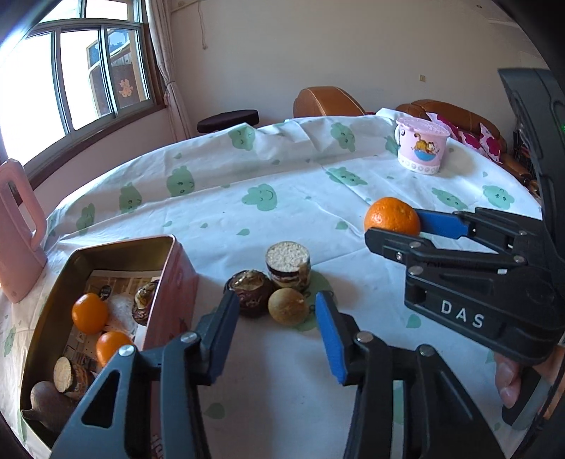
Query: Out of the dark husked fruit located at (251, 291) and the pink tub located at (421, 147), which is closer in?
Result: Closer: the dark husked fruit
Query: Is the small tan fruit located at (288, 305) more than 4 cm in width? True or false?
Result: False
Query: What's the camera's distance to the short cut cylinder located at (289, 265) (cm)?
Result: About 14.8 cm.
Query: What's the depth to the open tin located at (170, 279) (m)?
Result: Somewhere near 0.131 m.
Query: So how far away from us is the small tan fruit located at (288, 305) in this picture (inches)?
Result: That's 5.2 in.
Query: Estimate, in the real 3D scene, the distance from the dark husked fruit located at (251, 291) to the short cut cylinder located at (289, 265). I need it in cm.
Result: roughly 3.1 cm
